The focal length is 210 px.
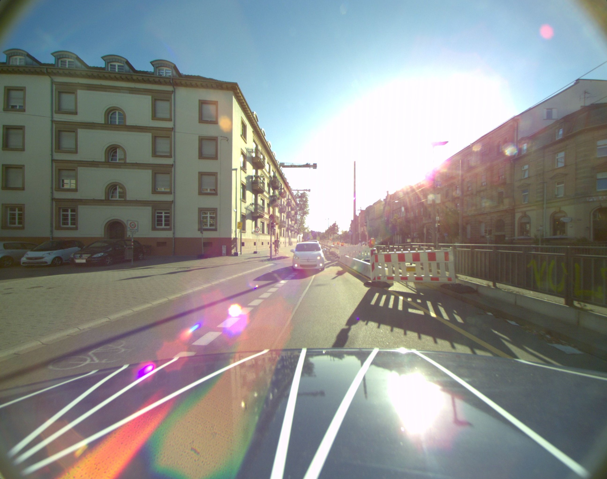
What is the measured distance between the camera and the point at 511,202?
30789mm

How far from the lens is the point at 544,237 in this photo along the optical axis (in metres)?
26.1

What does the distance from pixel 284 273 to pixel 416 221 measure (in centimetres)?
6073

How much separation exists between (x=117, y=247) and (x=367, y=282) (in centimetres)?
1616

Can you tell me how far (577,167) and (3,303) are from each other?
4250 cm

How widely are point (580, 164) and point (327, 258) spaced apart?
2930cm

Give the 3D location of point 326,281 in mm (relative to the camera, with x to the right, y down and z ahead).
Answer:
(907, 1650, 8845)

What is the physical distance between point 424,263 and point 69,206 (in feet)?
84.4

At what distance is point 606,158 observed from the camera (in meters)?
21.6

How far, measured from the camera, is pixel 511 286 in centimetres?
434

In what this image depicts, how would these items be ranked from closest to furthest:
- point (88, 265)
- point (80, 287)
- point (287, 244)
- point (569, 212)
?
point (80, 287)
point (88, 265)
point (569, 212)
point (287, 244)

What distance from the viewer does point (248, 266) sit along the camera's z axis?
13549 mm

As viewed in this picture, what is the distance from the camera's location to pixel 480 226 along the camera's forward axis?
3715 centimetres

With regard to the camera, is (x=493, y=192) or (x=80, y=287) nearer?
(x=80, y=287)

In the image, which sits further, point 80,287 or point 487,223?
point 487,223

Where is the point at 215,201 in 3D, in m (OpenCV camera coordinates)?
(-7.83, -3.56, 18.73)

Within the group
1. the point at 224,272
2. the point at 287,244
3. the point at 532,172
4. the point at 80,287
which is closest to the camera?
the point at 80,287

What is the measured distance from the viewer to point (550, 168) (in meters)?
25.8

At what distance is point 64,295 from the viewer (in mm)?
6534

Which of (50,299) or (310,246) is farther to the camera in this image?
(310,246)

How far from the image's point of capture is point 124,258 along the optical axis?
14.1m

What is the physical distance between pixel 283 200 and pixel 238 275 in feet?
124

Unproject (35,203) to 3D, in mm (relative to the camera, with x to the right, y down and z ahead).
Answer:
(-21798, -3124, 17295)
